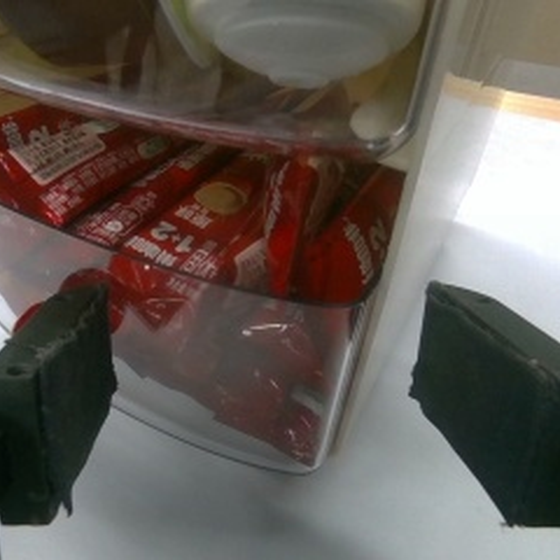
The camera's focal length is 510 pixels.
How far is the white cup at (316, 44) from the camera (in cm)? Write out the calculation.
True size ~ 2.8 cm
Edges: (213, 44), (407, 44)
Size in pixels = 407 - 213 = 194 px
Depth = focal length * true size / size in pixels = 510 * 2.8 / 194 = 7.4 cm
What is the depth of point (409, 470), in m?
0.146
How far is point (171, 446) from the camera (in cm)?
15.3
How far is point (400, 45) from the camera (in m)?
0.069
